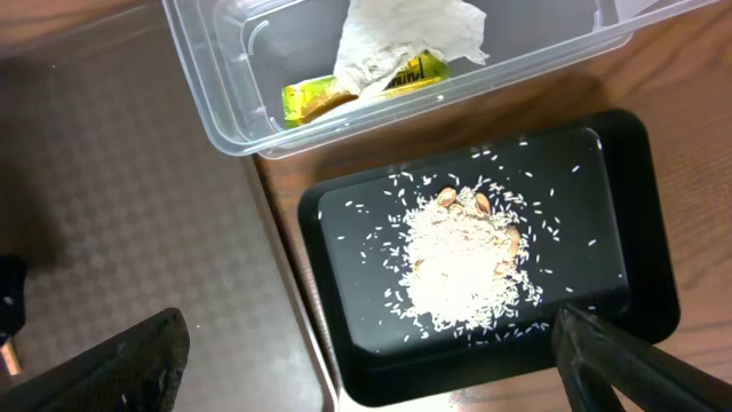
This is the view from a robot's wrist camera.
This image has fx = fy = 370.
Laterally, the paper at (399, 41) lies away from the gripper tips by 0.027 meters right.
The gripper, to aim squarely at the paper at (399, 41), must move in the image up.
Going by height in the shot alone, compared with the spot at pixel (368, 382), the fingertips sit higher.
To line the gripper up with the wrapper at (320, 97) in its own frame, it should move 0.035 meters left and 0.026 meters up.
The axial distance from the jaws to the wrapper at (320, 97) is 0.229 meters.
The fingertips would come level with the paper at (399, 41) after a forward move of 0.239 meters.
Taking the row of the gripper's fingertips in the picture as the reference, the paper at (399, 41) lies above it.
